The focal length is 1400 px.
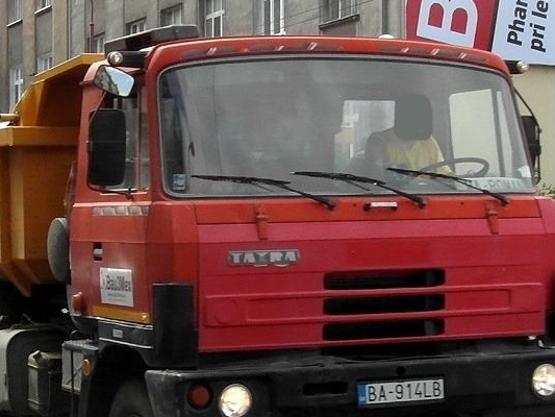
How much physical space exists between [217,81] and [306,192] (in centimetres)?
70

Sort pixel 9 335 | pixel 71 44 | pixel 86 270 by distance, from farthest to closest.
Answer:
pixel 71 44
pixel 9 335
pixel 86 270

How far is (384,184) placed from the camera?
6791 millimetres

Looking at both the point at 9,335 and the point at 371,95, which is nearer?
the point at 371,95

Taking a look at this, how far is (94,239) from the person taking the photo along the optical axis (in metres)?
7.46

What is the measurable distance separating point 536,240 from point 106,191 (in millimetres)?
2199

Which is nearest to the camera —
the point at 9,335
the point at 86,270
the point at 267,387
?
the point at 267,387

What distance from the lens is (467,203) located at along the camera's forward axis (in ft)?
22.6

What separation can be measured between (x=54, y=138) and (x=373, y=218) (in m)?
2.81

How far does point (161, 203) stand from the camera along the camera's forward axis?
256 inches

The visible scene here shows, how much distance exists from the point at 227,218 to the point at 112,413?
136cm

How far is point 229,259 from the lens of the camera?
640 cm

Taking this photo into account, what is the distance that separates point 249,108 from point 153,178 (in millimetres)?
571

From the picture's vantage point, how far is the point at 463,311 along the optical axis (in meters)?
6.80

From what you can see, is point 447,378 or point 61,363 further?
point 61,363

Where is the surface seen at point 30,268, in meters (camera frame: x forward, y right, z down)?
(8.76, -1.55, 0.38)

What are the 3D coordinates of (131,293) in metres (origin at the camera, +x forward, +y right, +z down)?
(6.82, -0.71, 0.42)

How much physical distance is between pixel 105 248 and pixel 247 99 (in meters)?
1.16

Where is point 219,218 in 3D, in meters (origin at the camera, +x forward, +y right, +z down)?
(6.45, -0.27, 0.05)

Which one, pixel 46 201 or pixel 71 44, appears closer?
pixel 46 201

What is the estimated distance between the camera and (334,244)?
6.51 meters

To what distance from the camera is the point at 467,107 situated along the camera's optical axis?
716 centimetres

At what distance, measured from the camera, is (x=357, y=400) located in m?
6.46
